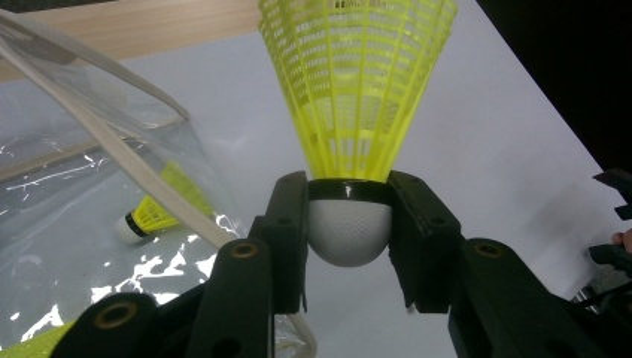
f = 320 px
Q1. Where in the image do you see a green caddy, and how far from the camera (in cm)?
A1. This photo doesn't show any green caddy.

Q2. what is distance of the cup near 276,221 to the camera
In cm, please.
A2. I can't tell, because I don't see any cup.

Q3. Need to know if point 540,149 is further from the camera than the yellow shuttlecock near 355,90. Return a boolean.
A3. True

